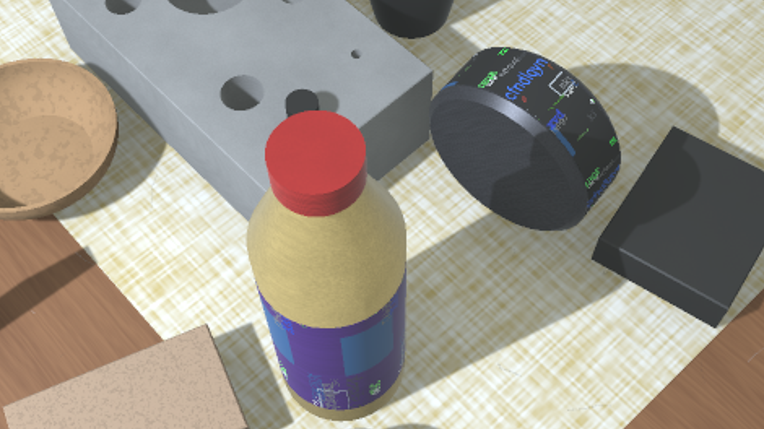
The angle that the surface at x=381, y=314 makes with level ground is 90°.
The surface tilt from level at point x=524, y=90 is 1°.
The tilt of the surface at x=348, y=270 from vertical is 23°.
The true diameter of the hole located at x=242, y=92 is 2.0 centimeters.
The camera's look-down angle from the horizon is 60°.
